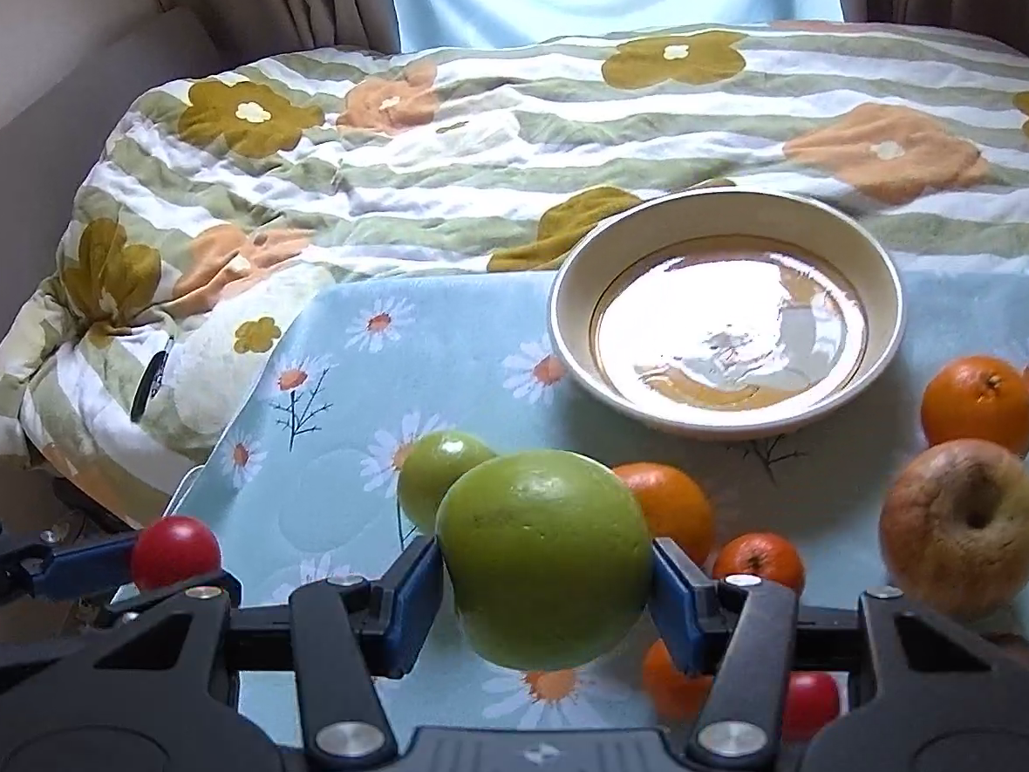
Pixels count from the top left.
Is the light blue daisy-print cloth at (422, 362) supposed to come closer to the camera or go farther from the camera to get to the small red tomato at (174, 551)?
closer
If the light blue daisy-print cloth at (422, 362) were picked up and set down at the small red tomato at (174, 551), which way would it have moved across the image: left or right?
left
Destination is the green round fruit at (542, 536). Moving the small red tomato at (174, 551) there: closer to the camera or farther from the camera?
closer
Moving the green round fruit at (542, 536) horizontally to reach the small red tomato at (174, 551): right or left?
left
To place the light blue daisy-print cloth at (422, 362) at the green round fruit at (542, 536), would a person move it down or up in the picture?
down
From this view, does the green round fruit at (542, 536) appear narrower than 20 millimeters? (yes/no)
no
